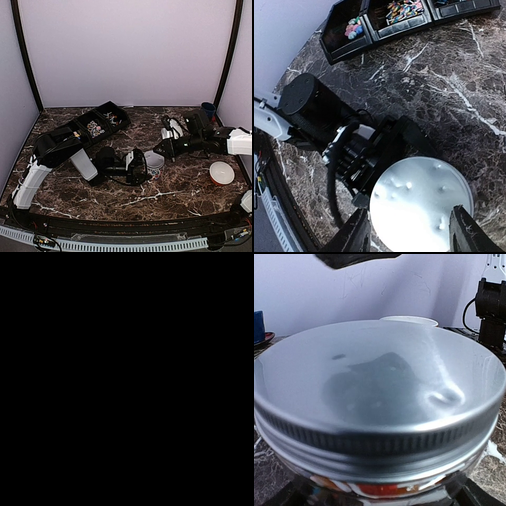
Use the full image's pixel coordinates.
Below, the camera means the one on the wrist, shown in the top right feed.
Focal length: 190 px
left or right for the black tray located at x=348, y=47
left
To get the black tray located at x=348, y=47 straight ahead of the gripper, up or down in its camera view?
up
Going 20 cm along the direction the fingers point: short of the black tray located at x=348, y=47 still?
Yes.
